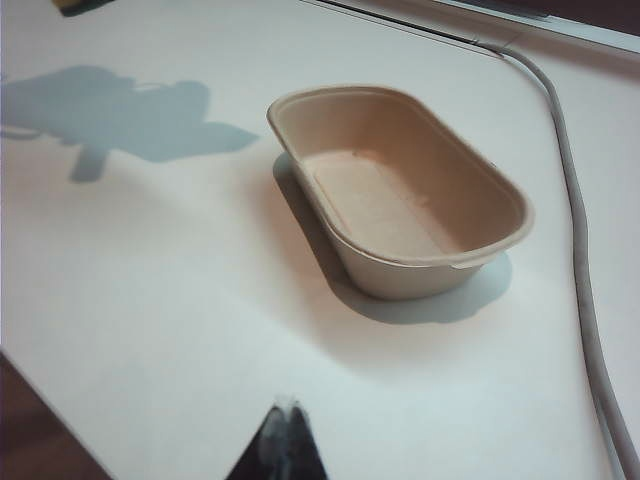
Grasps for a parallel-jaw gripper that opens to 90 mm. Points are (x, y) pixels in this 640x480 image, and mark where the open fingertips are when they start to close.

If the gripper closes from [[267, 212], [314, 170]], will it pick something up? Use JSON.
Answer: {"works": false, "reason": "off_balance"}

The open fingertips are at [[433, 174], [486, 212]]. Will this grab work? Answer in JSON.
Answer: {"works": false, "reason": "too_narrow"}

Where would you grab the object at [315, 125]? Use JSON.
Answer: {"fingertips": [[250, 195], [333, 185]]}

